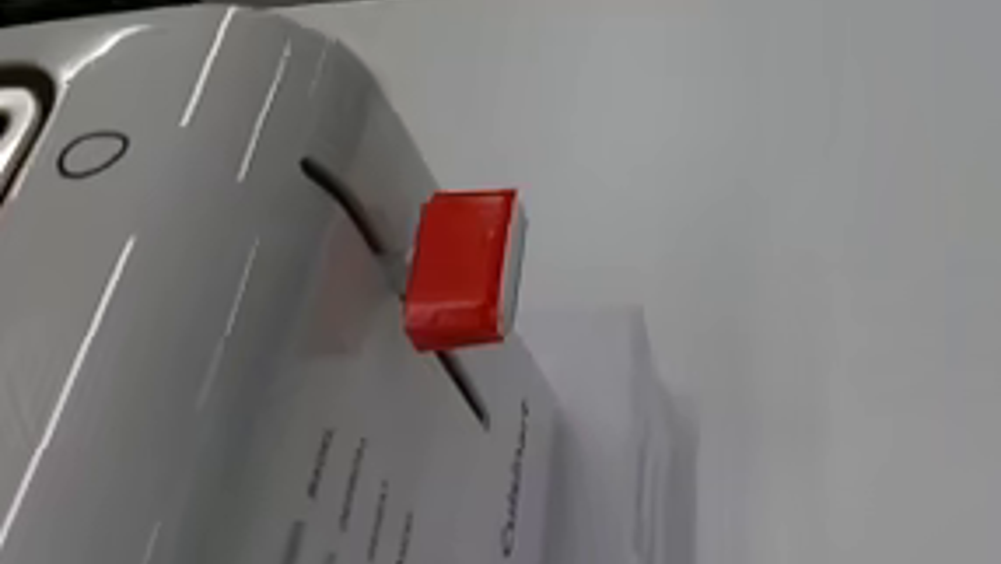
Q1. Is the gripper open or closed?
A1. Can't tell; no gripper is clearly visible

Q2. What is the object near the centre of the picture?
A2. A red, blocky lever or tab

Q3. Any idea how wide the red lever at (467, 267) is (centimetres)?
A3. 2.2

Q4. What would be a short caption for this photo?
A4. Close-up of a glossy appliance's slot and lever

